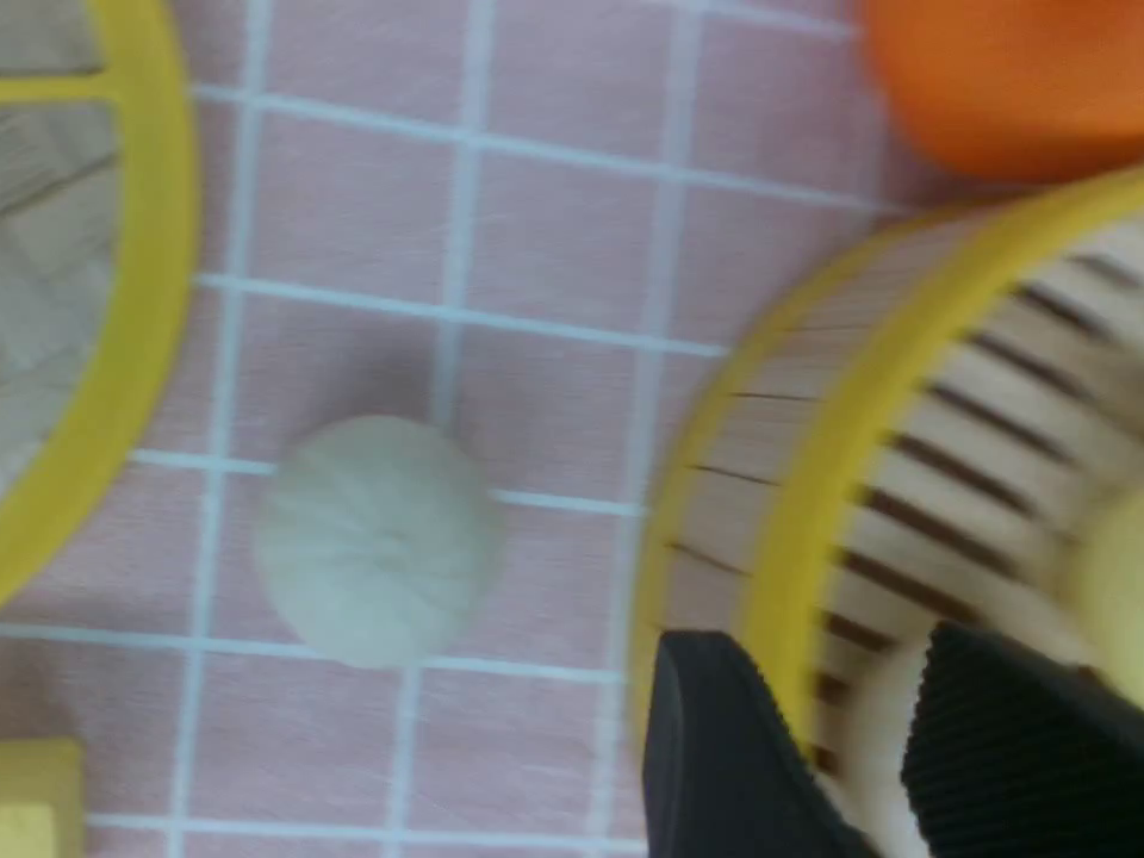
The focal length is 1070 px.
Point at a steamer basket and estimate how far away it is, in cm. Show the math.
Location: (932, 412)
Opposite edges: (786, 298), (1008, 575)
Size in the image = sqrt((1008 - 786)^2 + (575 - 298)^2) = 355 px
Actual size ≈ 7.7 cm
Depth = focal length * actual size / size in the image = 1070 * 7.7 / 355 = 23.2 cm
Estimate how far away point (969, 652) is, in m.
0.108
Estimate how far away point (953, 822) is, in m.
0.111
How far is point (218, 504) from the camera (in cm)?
23.2
